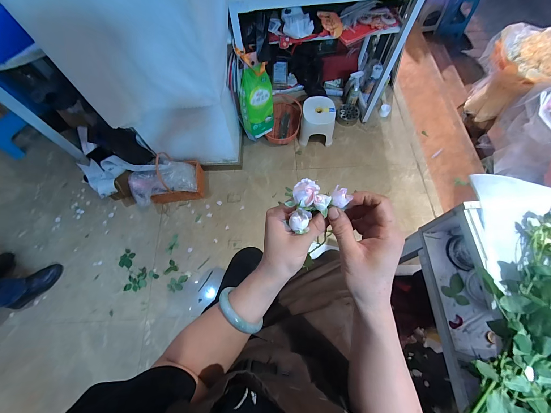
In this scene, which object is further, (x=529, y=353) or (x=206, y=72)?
(x=206, y=72)

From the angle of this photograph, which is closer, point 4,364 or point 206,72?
point 206,72

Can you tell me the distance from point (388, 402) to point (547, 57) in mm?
1970

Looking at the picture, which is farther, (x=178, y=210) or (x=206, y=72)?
(x=178, y=210)

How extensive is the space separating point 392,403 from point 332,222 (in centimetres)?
21.0

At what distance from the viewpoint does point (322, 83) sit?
1.634m

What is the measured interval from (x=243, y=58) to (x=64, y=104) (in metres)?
1.013

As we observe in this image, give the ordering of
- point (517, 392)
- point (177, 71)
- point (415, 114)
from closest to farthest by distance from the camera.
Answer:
point (517, 392), point (177, 71), point (415, 114)

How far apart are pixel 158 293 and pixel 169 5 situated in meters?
1.150

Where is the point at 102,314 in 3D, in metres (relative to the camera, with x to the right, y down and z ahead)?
(-0.820, 0.516, 1.134)

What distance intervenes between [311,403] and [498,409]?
12.11 inches

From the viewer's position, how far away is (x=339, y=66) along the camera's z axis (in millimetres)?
1541

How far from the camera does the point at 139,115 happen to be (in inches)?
38.50

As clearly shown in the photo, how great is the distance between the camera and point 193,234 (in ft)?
4.206

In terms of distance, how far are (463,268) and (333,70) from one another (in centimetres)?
143.9

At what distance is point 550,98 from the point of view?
1.196m

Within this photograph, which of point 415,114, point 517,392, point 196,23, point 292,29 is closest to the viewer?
point 517,392

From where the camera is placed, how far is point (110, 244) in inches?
49.35

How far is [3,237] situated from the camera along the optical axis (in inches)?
50.75

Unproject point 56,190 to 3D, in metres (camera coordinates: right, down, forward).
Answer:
(-1.293, -0.093, 1.408)

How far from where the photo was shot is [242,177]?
1.398 meters

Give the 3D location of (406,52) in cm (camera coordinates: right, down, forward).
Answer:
(107.1, -126.4, 195.0)

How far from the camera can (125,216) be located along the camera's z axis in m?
1.311
